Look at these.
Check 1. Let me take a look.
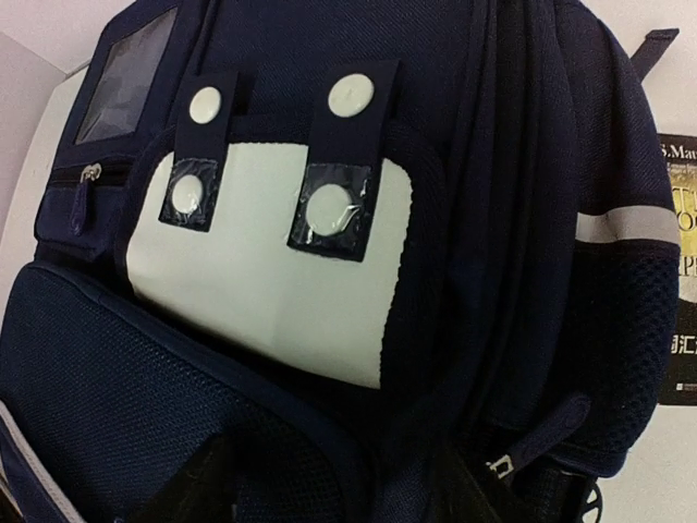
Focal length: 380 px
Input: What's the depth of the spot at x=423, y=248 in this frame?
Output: 8.9 cm.
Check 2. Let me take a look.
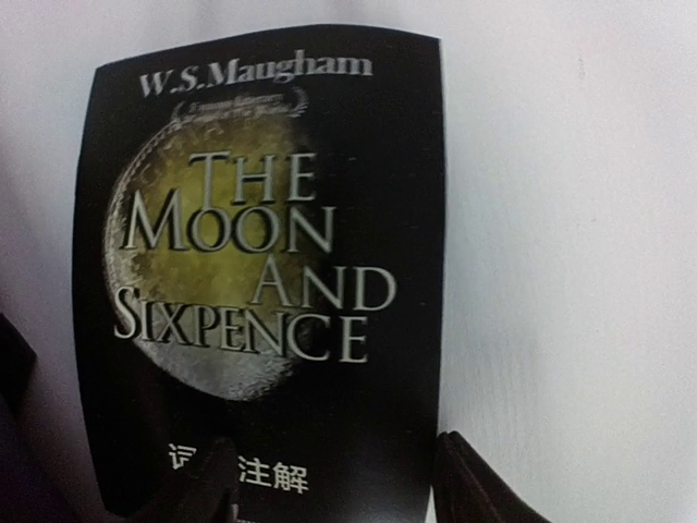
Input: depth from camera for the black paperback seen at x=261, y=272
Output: 8.9 cm.
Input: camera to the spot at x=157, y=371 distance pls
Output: 9.4 cm.
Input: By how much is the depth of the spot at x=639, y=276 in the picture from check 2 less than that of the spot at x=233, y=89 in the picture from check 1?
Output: 2.5 cm.
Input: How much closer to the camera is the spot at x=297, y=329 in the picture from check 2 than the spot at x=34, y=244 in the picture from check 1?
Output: 32.1 cm.
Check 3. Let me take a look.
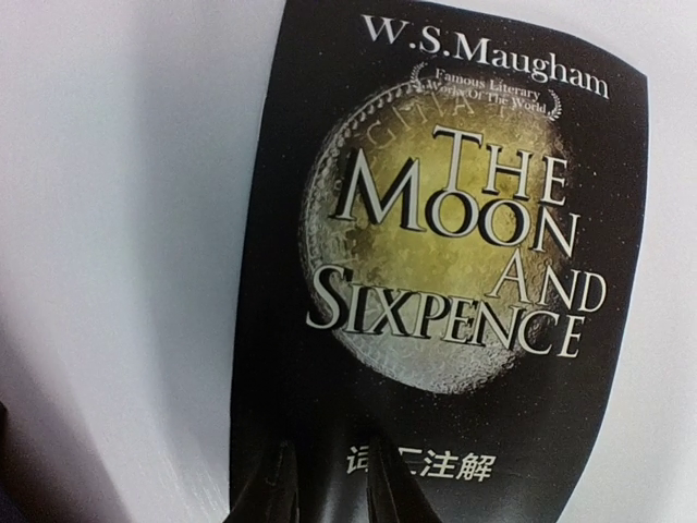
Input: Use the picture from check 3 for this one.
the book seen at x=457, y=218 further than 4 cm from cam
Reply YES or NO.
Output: YES.
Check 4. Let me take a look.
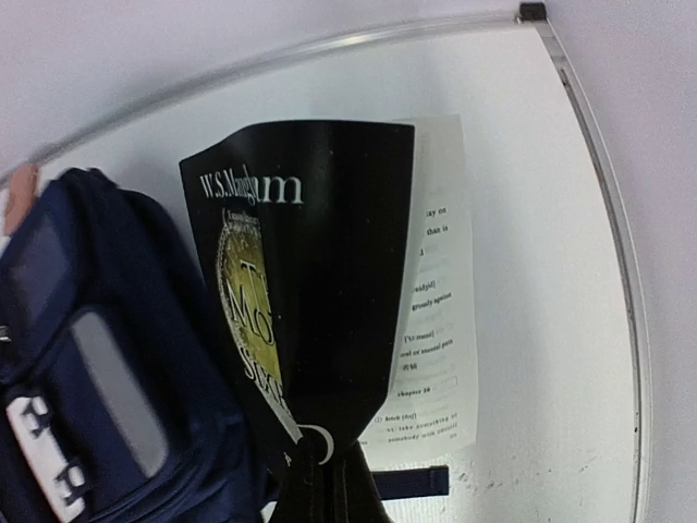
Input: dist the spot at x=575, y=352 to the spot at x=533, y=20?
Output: 34.9 cm.
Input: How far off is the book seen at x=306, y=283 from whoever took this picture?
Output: 8.0 cm.
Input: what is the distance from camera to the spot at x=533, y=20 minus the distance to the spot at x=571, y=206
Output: 4.2 cm.
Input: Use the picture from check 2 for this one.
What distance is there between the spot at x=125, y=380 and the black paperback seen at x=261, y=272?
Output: 5.6 cm.
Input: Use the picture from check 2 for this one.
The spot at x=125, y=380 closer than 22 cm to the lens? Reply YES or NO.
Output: YES.
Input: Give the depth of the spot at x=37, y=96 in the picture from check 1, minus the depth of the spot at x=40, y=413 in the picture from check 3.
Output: 42.8 cm.
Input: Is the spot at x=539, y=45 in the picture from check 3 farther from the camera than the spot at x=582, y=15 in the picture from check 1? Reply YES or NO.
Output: NO.
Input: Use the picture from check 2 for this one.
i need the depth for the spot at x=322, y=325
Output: 8.8 cm.
